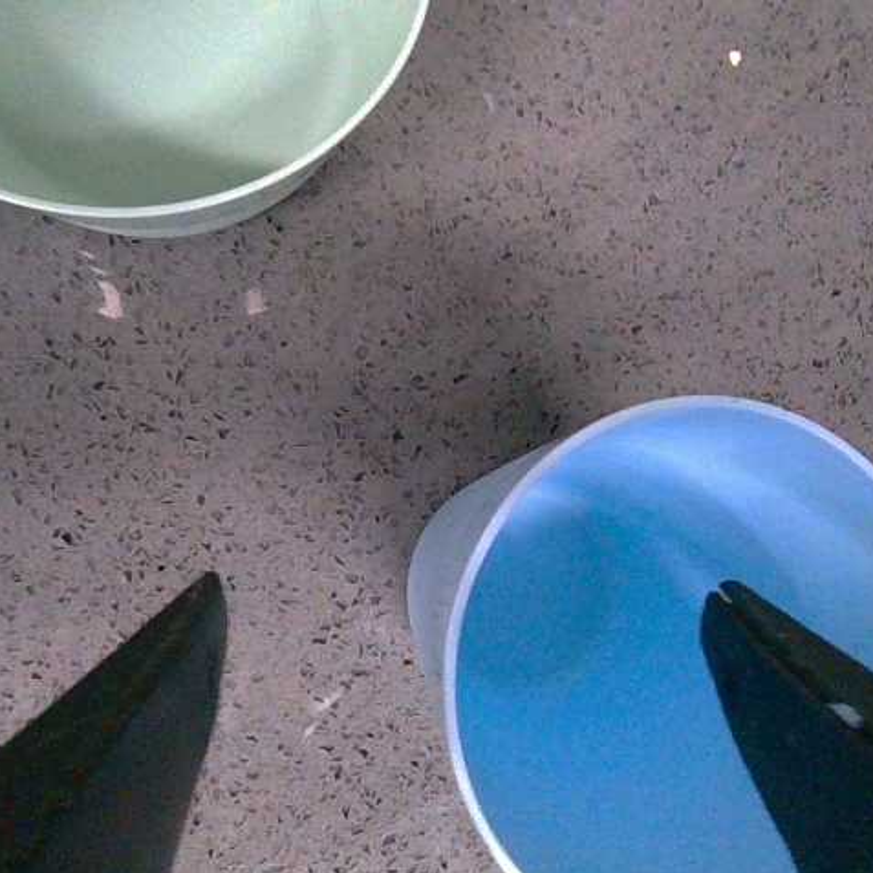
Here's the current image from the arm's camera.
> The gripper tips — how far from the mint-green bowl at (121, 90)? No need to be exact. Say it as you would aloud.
fourteen centimetres
